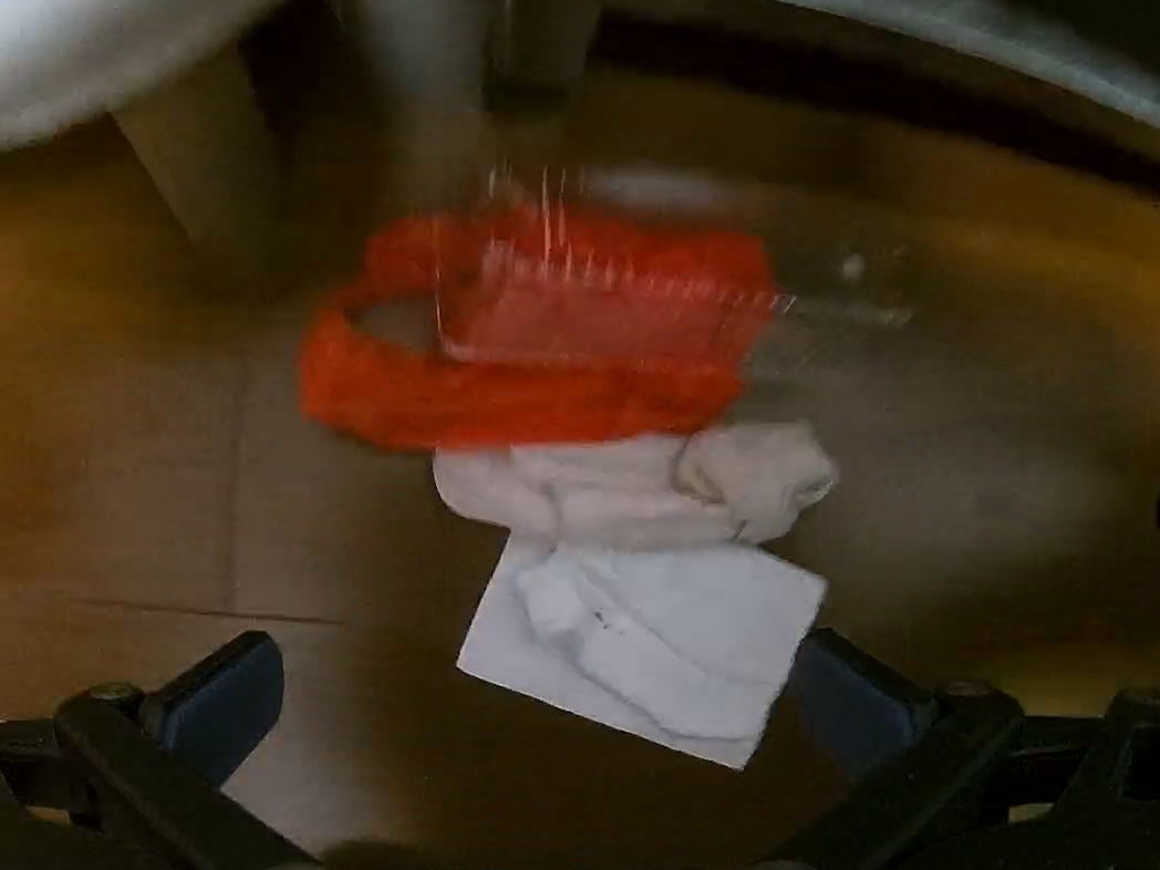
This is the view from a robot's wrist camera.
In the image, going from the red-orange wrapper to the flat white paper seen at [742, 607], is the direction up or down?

Down.

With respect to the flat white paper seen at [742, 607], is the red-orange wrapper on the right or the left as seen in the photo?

Left.

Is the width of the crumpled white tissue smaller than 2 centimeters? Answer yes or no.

No.

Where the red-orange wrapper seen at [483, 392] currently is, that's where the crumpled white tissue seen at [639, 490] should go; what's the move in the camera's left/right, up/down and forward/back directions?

Left by 5.5 centimeters, up by 3.5 centimeters, back by 1.9 centimeters.

